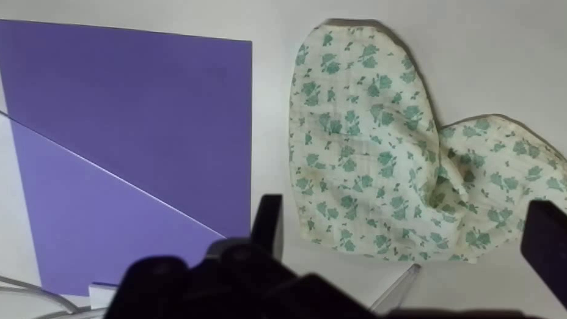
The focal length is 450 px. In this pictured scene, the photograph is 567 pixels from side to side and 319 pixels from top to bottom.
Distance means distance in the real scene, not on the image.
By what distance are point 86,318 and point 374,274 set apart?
14.41 inches

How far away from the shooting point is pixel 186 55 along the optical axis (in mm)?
454

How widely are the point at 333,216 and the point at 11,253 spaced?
1.289 feet

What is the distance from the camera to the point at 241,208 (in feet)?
1.67

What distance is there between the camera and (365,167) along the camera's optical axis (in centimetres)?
45.1

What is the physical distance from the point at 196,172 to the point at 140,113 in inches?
3.29

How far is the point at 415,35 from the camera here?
1.373 ft

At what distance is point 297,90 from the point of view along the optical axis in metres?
0.45

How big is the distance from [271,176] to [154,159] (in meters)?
0.13

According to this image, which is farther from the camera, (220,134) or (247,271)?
(220,134)

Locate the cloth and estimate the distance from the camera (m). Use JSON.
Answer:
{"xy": [365, 142], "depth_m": 0.451}

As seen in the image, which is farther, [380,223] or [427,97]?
[380,223]

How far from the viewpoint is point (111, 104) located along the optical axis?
0.48 meters

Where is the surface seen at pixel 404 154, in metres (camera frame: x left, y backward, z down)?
(-0.120, -0.435, -0.005)

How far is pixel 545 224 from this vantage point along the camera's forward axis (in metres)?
0.14

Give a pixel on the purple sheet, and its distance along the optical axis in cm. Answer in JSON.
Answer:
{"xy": [130, 100], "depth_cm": 47.9}

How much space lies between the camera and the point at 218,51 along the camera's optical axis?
44.9 cm

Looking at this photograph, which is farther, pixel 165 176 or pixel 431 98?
pixel 165 176

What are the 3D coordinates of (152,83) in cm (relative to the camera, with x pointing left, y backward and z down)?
(13.2, -47.0, -7.7)
